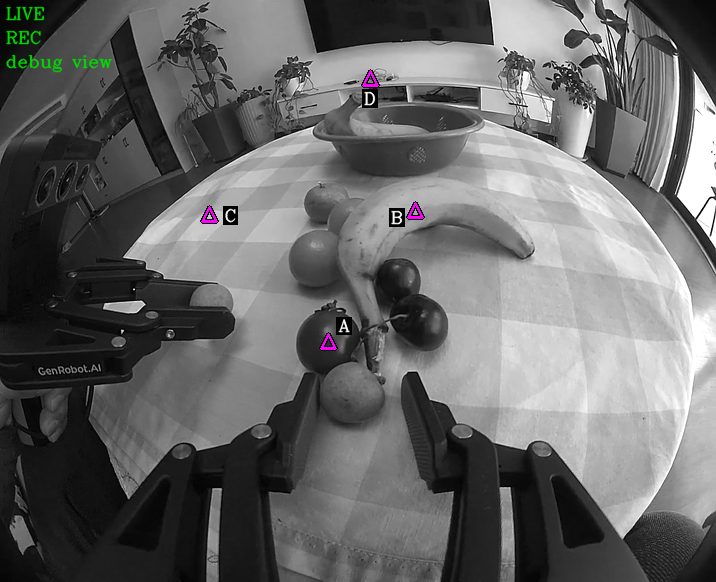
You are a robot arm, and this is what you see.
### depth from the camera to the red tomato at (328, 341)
Its depth is about 0.12 metres.

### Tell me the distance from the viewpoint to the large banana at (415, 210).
Looks like 0.15 metres.

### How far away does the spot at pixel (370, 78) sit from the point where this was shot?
The spot at pixel (370, 78) sits about 1.52 metres away.

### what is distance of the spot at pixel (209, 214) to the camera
Approximately 0.29 metres.

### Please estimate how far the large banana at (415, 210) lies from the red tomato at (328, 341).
Approximately 0.09 metres.

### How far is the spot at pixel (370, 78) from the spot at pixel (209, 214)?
2.07 metres or so.

